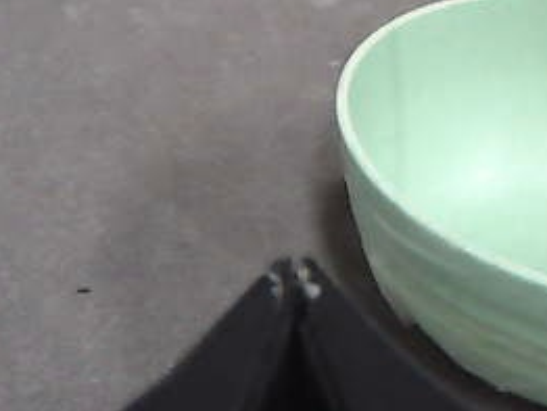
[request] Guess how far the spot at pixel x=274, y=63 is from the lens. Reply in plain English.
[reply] The distance between the camera and the spot at pixel x=274, y=63 comes out to 41.7cm.
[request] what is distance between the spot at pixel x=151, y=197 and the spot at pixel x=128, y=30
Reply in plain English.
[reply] Straight-line distance, the spot at pixel x=151, y=197 to the spot at pixel x=128, y=30: 12.7cm.
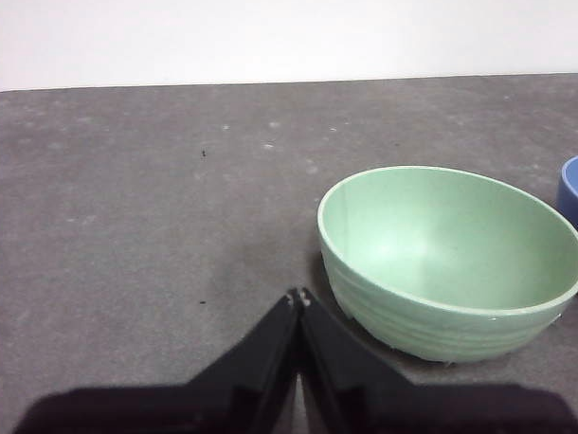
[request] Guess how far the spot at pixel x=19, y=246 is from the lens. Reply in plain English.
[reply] The distance between the camera and the spot at pixel x=19, y=246 comes out to 35.2cm.
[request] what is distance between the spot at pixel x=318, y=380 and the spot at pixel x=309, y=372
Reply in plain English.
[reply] Straight-line distance, the spot at pixel x=318, y=380 to the spot at pixel x=309, y=372: 1.2cm.
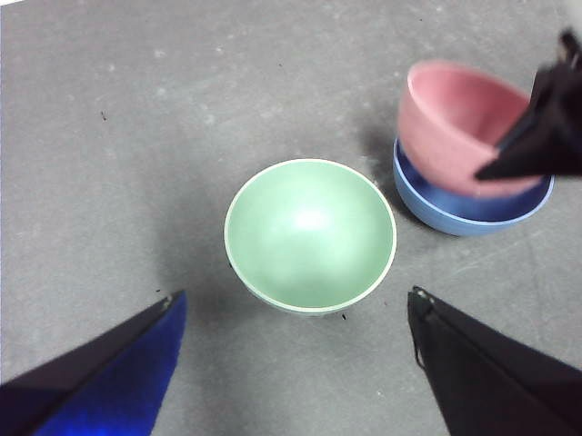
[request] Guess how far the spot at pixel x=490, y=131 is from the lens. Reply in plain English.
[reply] The distance between the camera and the spot at pixel x=490, y=131 comes out to 40.6cm.
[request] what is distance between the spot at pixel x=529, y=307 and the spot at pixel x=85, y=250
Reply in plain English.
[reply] Straight-line distance, the spot at pixel x=529, y=307 to the spot at pixel x=85, y=250: 44.7cm.
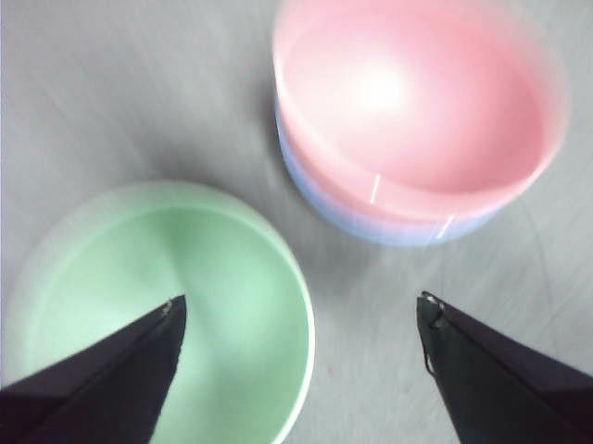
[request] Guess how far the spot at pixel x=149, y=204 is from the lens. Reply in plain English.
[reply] The distance between the camera and the spot at pixel x=149, y=204 comes out to 23.2cm.
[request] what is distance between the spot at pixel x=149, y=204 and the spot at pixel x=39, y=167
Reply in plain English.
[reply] Straight-line distance, the spot at pixel x=149, y=204 to the spot at pixel x=39, y=167: 13.9cm.
